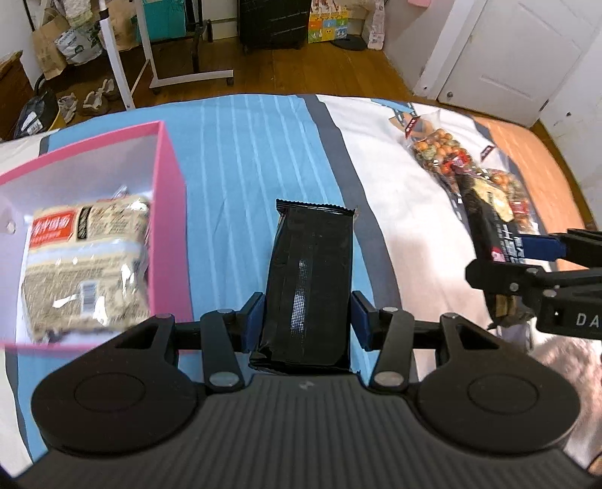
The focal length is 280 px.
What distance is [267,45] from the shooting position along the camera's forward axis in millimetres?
1229

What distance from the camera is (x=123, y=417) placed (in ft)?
0.132

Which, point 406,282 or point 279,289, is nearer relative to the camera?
point 279,289

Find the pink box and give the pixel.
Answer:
(169, 210)

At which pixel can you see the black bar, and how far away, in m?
[310,278], 0.155 m

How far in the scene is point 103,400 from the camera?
0.141ft

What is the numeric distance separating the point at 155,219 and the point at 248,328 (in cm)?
12.8

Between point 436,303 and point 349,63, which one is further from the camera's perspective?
point 349,63

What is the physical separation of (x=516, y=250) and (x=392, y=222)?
0.181 metres

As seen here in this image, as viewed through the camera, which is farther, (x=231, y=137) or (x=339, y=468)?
(x=231, y=137)

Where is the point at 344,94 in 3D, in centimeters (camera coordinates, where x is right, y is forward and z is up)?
(18.2, 114.8, 61.6)

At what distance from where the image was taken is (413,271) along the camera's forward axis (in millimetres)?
309

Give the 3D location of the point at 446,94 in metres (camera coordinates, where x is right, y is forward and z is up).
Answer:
(0.735, 1.190, 0.709)

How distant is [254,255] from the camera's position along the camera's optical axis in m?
0.300

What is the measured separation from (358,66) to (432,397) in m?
1.558

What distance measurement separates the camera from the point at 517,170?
1.356 ft

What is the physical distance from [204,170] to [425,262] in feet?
0.980

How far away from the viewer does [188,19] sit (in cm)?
104.7

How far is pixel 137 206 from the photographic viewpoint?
0.236m
